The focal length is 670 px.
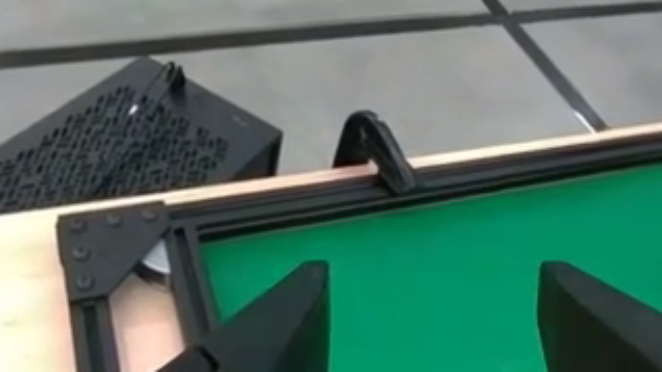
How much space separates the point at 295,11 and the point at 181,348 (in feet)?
6.02

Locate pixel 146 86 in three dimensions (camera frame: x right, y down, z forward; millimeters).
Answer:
(-243, -133, 907)

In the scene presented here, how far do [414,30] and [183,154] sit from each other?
4.682 ft

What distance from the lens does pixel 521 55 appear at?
83.69 inches

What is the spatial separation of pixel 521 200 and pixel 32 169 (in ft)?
1.87

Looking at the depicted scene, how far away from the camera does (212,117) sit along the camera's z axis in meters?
0.90

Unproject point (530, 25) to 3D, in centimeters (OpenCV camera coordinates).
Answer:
(68.4, -54.8, 225.2)

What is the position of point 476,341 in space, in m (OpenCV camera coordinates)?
(0.089, 0.095, 0.408)

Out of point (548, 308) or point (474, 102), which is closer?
point (548, 308)

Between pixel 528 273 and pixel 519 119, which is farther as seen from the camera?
pixel 519 119

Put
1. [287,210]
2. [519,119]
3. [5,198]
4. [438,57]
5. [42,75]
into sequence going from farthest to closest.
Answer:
1. [438,57]
2. [519,119]
3. [42,75]
4. [5,198]
5. [287,210]

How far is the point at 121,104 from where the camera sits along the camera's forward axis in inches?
34.60

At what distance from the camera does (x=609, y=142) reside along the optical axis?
542mm

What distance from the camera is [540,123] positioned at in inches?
74.95

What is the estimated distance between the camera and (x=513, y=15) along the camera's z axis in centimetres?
227.7

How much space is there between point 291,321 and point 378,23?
2115 millimetres

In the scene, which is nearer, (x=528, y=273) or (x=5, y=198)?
(x=528, y=273)

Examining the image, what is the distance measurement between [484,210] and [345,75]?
1472 mm

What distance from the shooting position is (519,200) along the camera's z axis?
496mm

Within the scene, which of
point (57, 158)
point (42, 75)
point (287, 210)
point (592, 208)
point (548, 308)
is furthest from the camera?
point (42, 75)

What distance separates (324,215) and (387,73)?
155.0 centimetres

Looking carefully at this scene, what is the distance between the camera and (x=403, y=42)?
2071mm

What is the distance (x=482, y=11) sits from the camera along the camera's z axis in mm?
2268
